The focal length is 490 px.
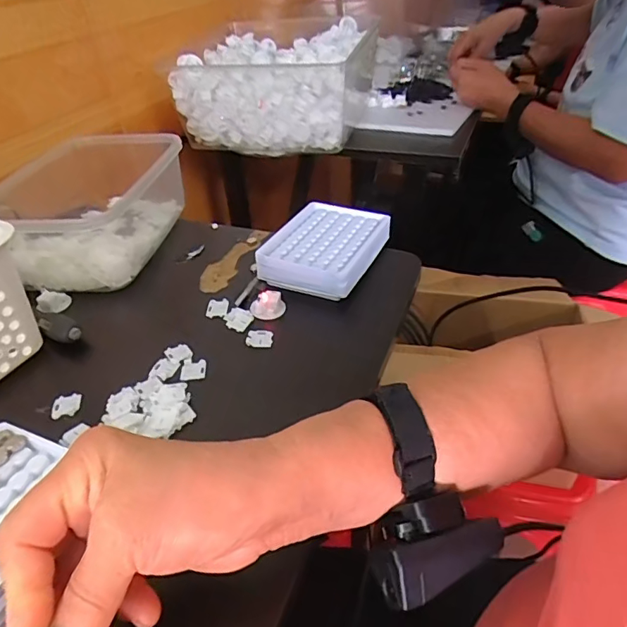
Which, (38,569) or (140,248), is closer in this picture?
(38,569)

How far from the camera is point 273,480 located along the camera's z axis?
0.718 ft

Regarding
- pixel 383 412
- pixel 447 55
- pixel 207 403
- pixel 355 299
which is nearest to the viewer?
pixel 383 412

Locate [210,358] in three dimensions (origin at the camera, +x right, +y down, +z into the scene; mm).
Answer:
(-88, 38, 417)

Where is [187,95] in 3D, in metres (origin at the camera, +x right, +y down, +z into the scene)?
(-0.188, -0.326, 0.729)

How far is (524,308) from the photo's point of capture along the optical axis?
734mm

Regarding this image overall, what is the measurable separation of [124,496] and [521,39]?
145.3 cm

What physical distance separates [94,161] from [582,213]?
0.767 metres

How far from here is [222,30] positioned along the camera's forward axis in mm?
888

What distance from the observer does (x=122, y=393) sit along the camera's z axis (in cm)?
39.1

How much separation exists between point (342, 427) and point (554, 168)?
2.519 ft

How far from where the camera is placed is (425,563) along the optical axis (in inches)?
9.71

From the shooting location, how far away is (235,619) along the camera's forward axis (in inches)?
10.88

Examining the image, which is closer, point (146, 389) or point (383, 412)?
point (383, 412)

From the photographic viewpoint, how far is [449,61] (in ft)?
3.593

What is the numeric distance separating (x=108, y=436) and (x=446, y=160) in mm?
706

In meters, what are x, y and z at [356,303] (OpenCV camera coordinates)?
(0.043, -0.010, 0.487)

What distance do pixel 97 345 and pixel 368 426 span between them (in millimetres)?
311

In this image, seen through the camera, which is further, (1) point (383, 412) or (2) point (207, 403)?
(2) point (207, 403)

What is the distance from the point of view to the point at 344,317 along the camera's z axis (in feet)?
1.586

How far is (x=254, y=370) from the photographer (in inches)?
16.22

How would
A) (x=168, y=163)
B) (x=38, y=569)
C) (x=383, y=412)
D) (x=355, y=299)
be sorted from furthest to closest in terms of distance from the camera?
1. (x=168, y=163)
2. (x=355, y=299)
3. (x=383, y=412)
4. (x=38, y=569)

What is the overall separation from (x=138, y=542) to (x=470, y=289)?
2.154ft
